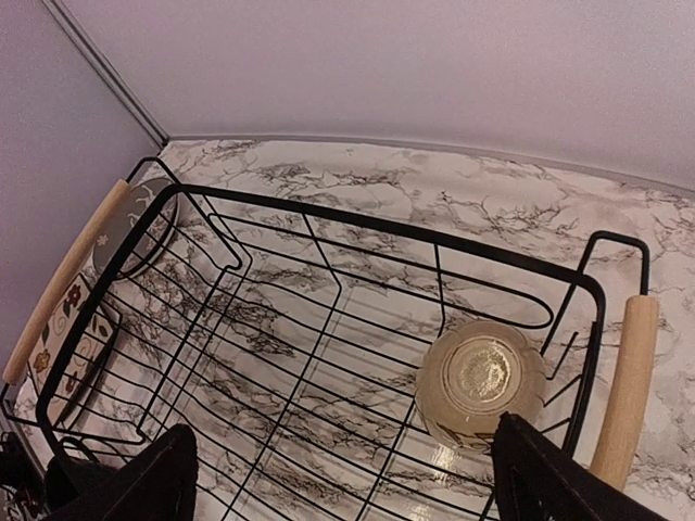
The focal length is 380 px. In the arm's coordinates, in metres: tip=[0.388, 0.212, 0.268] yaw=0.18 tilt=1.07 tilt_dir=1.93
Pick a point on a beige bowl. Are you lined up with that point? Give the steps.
Beige bowl: at (481, 371)
Going straight down, the gripper lands at: (429, 465)
Error right in the picture ≈ 0.052 m
Error up in the picture ≈ 0.060 m
Picture right, in the arm's axes = (cos(yaw), sin(yaw)) = (cos(0.18), sin(0.18)) = (0.984, 0.179)
Picture up, in the arm's axes = (-sin(yaw), cos(yaw)) = (-0.179, 0.984)
Move = error right · picture right + error up · picture up = 0.052 · (0.984, 0.179) + 0.060 · (-0.179, 0.984) = (0.040, 0.068) m
Target = tip + move = (0.388, 0.212) + (0.040, 0.068) = (0.428, 0.280) m
Distance to move = √(0.040² + 0.068²) = 0.079 m
Lined up (within 0.02 m)? 0.079 ≥ 0.02, so no
